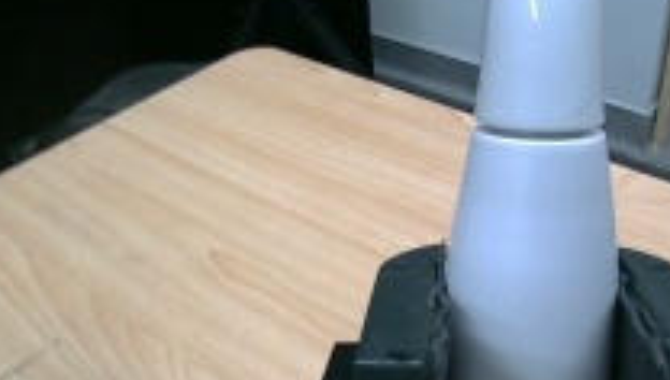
### At what distance from the camera does the white barrel located at column 529, row 342 appear?
8.4 centimeters

### How much distance separates the camera from the point at column 153, row 69?
168.1 centimeters

### How far does the point at column 210, row 20 lie from the point of view of this shot?
165.7 centimeters

### Taking depth into account, what's the distance between the point at column 410, row 24 and the point at column 210, row 20?
44.5 centimeters

### How far off is the point at column 655, row 88 from whoever took this picture?
132.4 centimeters

### Is the point at column 407, row 368 out past 5 centimeters from the camera? Return a boolean.
true

### Which is closer to the camera if you compare the point at column 107, row 297 and the point at column 410, row 24?
the point at column 107, row 297

